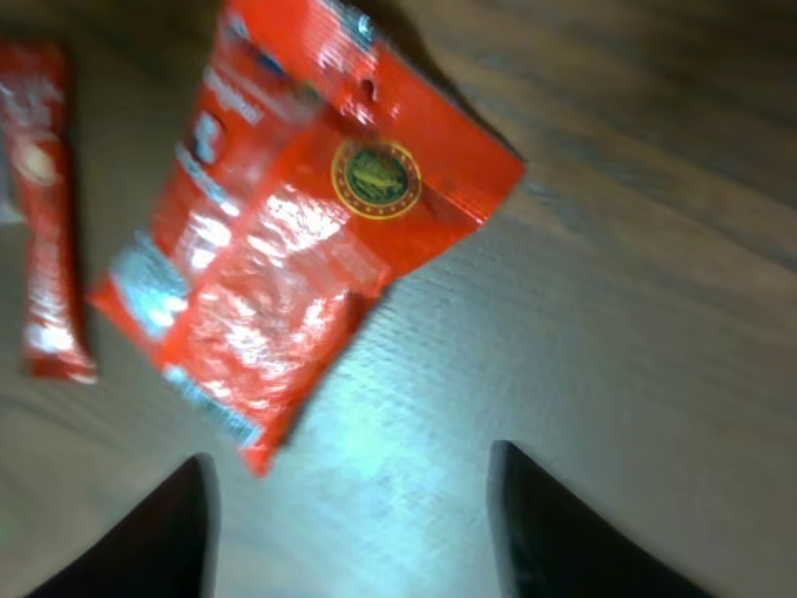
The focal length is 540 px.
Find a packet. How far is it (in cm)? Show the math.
Location: (32, 75)
Edge pixels: (26, 44), (67, 377)
Apparent span = sqrt((67 - 26)^2 + (377 - 44)^2) = 336 px
Physical span ≈ 15.2 cm
Depth = focal length * physical span / apparent span = 540 * 15.2 / 336 = 24.4 cm
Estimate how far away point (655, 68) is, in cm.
15.9
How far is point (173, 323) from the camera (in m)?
0.20
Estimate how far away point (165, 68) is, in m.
0.22
